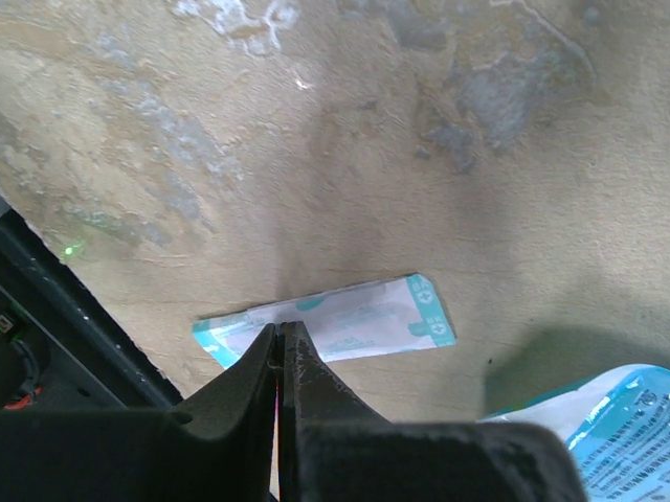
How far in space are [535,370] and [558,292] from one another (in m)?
0.036

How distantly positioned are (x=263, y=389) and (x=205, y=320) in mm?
81

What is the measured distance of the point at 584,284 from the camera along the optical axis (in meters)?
0.124

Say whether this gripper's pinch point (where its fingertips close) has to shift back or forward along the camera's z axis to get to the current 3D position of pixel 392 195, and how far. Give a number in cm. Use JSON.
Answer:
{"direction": "back", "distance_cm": 3.1}

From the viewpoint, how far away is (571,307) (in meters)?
0.130

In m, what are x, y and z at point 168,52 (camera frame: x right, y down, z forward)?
(-0.038, -0.045, 0.101)

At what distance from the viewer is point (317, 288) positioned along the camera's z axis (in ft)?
0.468

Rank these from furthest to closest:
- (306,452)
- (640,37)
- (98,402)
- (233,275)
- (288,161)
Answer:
1. (98,402)
2. (233,275)
3. (288,161)
4. (640,37)
5. (306,452)

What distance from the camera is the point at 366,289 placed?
0.138 m

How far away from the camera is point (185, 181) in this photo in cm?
12.4

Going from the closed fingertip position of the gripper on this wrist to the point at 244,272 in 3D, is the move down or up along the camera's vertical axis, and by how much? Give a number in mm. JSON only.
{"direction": "up", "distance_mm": 20}

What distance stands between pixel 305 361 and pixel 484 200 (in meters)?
0.058

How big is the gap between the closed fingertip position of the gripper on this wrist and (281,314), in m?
0.007

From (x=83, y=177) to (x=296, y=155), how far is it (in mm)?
67

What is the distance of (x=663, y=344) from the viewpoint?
133 millimetres

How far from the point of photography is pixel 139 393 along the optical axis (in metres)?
0.205

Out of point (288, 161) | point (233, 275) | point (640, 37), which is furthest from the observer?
point (233, 275)

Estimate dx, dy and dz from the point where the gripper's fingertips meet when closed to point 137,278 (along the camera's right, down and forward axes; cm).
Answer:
(-5.4, -1.7, 0.8)

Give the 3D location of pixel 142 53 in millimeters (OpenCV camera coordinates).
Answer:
(-45, -46, 102)

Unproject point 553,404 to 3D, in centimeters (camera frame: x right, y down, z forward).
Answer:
(6.2, 4.4, 13.0)

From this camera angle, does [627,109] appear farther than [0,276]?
No

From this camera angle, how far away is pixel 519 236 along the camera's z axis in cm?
11.8

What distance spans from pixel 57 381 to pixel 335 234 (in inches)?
6.42

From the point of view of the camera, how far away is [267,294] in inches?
5.83

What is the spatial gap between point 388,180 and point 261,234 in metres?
0.042

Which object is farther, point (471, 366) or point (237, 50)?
point (471, 366)

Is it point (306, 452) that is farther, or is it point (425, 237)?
point (425, 237)
